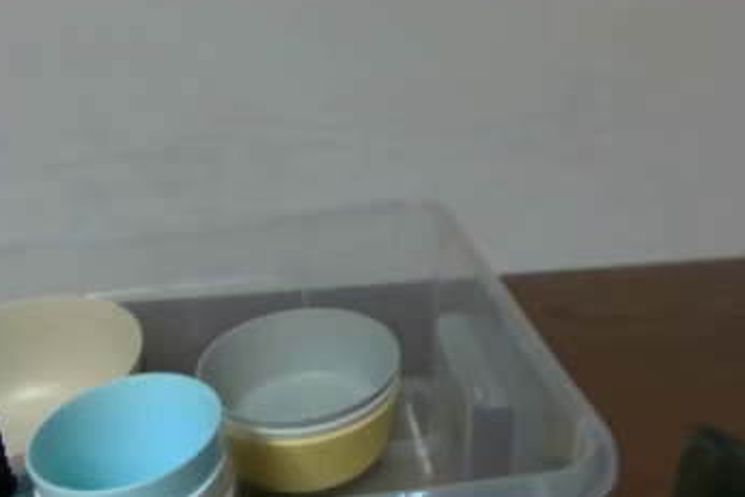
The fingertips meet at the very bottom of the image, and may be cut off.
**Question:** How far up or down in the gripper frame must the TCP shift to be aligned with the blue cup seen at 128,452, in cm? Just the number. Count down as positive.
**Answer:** 14

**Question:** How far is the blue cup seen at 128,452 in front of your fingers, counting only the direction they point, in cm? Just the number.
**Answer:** 16

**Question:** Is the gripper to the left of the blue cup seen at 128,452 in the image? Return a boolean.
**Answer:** false

